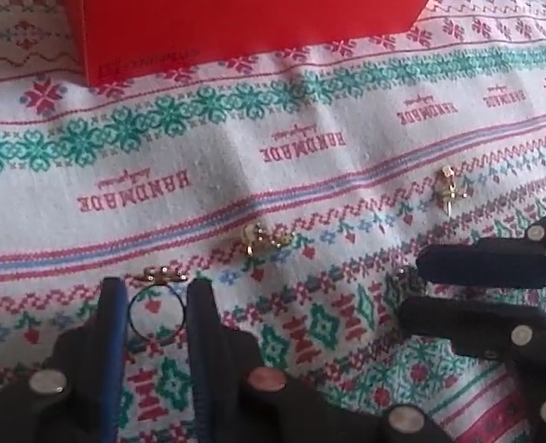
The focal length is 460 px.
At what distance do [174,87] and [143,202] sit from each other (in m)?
0.051

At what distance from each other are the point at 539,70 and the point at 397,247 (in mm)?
198

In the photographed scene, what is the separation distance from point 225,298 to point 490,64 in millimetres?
215

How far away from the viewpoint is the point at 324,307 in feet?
0.517

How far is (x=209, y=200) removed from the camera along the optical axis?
16.3 centimetres

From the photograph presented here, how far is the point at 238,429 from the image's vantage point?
0.250 feet

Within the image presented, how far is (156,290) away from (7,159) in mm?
70

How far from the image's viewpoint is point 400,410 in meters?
0.080

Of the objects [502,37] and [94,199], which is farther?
[502,37]

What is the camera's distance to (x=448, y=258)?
6.53 inches

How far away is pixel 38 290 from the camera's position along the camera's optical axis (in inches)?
4.94

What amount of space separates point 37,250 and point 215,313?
2.59 inches

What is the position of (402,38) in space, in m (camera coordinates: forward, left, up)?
(0.236, -0.077, 0.098)

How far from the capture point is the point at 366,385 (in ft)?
0.485

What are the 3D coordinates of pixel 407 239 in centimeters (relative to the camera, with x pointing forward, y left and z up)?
(18.3, -5.6, -0.8)

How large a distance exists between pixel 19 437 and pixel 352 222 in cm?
14.0

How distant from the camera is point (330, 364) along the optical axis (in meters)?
0.149

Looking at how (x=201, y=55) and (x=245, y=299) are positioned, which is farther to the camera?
(x=201, y=55)

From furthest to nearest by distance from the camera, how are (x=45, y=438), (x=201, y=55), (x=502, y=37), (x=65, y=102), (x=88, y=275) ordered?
(x=502, y=37), (x=201, y=55), (x=65, y=102), (x=88, y=275), (x=45, y=438)

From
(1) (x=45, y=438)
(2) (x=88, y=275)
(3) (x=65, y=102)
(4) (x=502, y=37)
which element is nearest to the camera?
(1) (x=45, y=438)

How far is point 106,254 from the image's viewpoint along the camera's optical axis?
141 mm

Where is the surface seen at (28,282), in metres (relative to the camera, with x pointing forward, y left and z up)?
(0.125, 0.073, -0.020)

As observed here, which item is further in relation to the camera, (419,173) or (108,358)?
(419,173)
